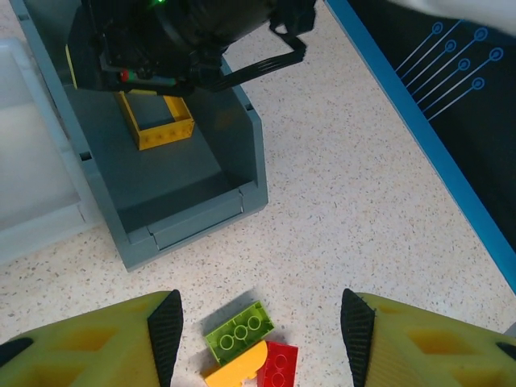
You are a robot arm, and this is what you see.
From the end effector fingertips to the red stepped brick it is 246mm.
For the fingertips to be even with the grey bin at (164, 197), the arm must advance 240mm.
With respect to the gripper tips, the lateral displacement of the grey bin is 110mm left.
